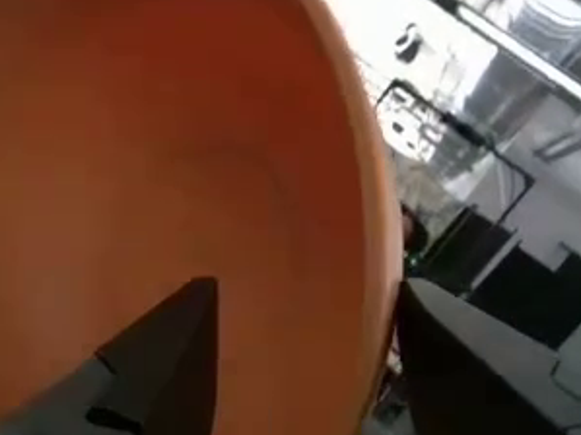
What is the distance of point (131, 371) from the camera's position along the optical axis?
70 mm

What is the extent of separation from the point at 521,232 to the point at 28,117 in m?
3.722

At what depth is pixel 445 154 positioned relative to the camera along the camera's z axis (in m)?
3.719

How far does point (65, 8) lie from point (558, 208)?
3803mm

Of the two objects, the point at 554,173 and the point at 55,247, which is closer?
the point at 55,247

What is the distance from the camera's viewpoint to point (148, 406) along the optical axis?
2.45 inches

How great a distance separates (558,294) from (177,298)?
3.571 metres

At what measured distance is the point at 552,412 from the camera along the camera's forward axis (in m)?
0.064

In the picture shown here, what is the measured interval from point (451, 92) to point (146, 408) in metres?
3.883

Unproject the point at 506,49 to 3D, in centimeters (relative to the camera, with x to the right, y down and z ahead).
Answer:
(122.1, -96.3, 366.5)

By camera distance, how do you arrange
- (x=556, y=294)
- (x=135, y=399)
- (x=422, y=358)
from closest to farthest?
(x=135, y=399)
(x=422, y=358)
(x=556, y=294)

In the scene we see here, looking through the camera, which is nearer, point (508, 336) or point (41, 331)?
point (508, 336)

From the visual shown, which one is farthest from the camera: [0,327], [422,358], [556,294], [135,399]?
[556,294]

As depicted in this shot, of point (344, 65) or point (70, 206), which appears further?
point (70, 206)

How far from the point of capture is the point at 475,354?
77mm

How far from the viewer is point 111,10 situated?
0.518 feet

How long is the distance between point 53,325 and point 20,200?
0.037 meters

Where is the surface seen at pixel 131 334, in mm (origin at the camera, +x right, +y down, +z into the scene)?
(-21, 15, 79)

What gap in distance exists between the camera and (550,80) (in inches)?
144.00

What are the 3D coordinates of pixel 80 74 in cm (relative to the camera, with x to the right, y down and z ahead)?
(-5.8, -4.0, 16.9)

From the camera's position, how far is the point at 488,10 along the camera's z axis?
3.615 m

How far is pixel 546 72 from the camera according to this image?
143.15 inches

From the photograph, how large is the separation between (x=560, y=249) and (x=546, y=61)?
1.065 m
